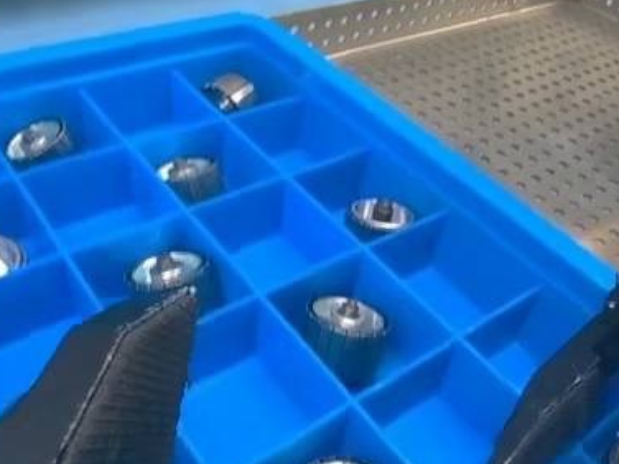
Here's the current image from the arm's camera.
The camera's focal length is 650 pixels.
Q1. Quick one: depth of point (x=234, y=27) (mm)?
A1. 370 millimetres.

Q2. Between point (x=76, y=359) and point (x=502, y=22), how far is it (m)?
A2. 0.568 metres.

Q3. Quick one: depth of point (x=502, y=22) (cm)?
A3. 56.8 centimetres.

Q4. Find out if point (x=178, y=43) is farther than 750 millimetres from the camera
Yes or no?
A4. No.

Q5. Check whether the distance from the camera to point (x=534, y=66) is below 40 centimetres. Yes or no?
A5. No.

